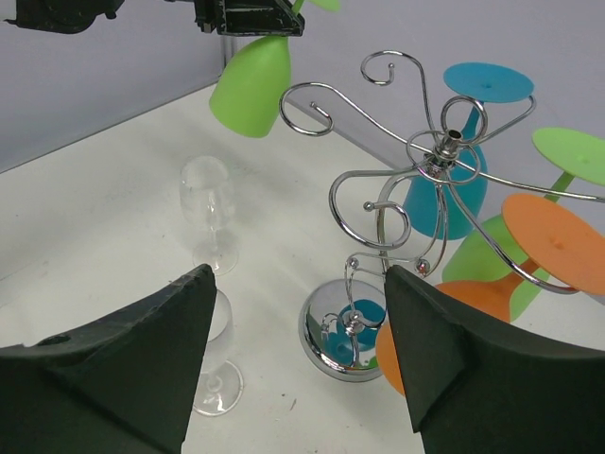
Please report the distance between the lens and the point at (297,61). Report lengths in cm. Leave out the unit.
80.7
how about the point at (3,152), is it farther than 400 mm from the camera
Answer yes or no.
yes
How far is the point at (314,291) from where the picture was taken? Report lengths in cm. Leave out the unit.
54.7
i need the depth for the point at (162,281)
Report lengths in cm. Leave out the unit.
53.4
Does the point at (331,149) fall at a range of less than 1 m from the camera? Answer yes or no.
yes
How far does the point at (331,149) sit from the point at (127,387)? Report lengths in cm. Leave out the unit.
72.2
